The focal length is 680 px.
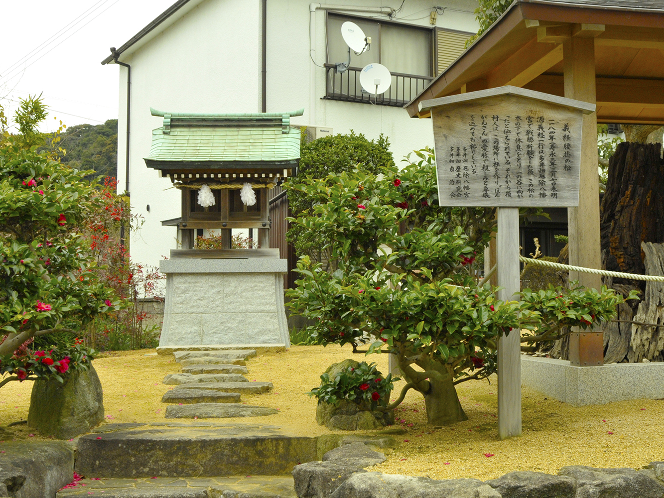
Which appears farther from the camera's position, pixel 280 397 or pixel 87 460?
pixel 280 397

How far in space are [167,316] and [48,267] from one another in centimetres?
572

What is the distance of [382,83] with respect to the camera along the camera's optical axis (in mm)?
14560

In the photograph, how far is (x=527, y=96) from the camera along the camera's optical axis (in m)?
4.66

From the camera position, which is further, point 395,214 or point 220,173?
point 220,173

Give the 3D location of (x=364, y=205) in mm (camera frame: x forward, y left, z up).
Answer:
(4942, -243, 319)

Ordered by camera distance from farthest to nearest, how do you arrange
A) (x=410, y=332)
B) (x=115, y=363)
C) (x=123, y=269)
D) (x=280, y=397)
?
(x=123, y=269), (x=115, y=363), (x=280, y=397), (x=410, y=332)

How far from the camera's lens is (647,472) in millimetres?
3667

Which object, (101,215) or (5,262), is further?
(101,215)

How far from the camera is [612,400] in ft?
17.6

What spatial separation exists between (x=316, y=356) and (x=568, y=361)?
480 cm

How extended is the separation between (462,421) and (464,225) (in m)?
1.53

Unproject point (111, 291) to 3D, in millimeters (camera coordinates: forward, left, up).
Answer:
(5341, 1681, -321)

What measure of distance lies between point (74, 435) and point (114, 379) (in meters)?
3.04

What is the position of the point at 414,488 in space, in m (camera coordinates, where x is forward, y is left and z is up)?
(3.53, -0.43, -1.25)

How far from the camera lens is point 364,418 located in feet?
16.6

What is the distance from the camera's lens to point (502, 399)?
4552 millimetres

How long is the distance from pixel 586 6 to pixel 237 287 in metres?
7.31

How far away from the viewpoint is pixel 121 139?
68.2 ft

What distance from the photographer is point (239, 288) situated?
36.1ft

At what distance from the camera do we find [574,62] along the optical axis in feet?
17.7

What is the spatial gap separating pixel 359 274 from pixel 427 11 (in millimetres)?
13198

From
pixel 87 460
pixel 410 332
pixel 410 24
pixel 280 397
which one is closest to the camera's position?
pixel 410 332
